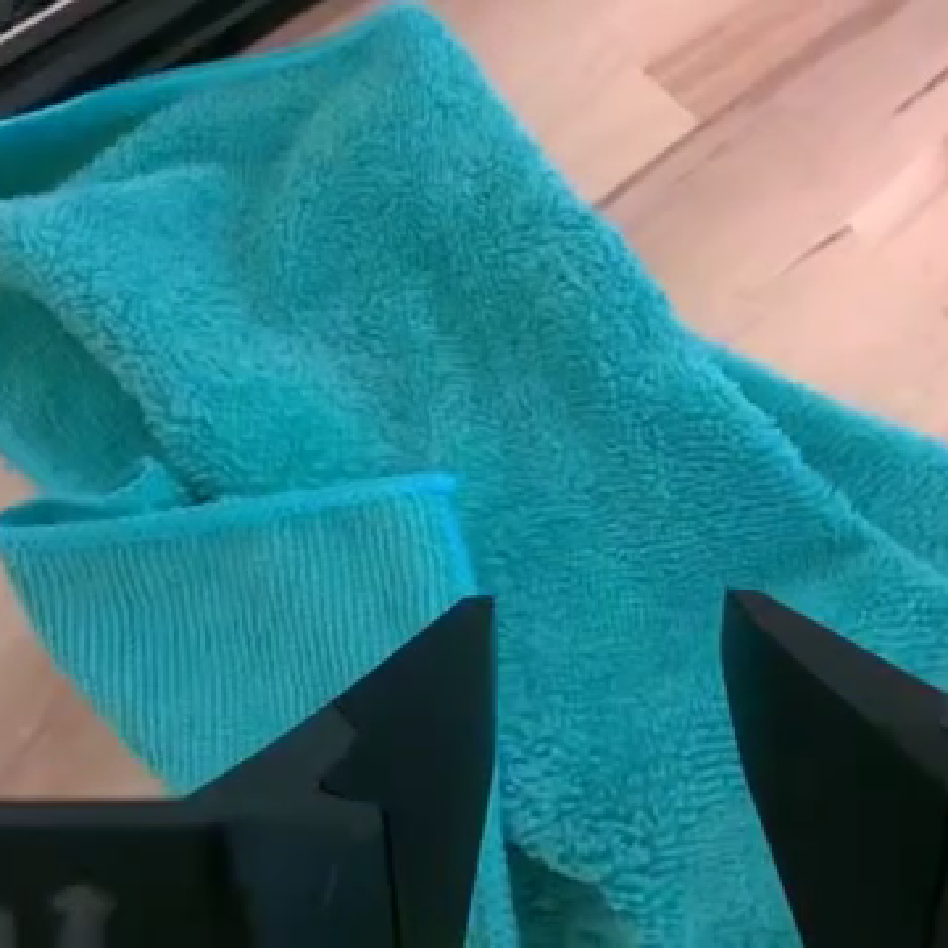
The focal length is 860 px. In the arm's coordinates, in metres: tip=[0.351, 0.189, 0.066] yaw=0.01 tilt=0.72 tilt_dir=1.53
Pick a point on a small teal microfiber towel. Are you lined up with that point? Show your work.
Small teal microfiber towel: at (341, 380)
Spot straight below the gripper: (566, 694)
Gap right in the picture ≈ -0.047 m
Gap up in the picture ≈ 0.062 m
Picture right, in the arm's axes = (cos(yaw), sin(yaw)) = (cos(0.01), sin(0.01)) = (1.000, 0.010)
Picture up, in the arm's axes = (-sin(yaw), cos(yaw)) = (-0.010, 1.000)
Move = gap right × picture right + gap up × picture up = -0.047 × (1.000, 0.010) + 0.062 × (-0.010, 1.000) = (-0.048, 0.062) m
New position = tip + move = (0.351, 0.189) + (-0.048, 0.062) = (0.303, 0.251) m
Distance to move = √((-0.048)² + 0.062²) = 0.078 m
Lined up (within 0.02 m)? 0.078 ≥ 0.02, so no
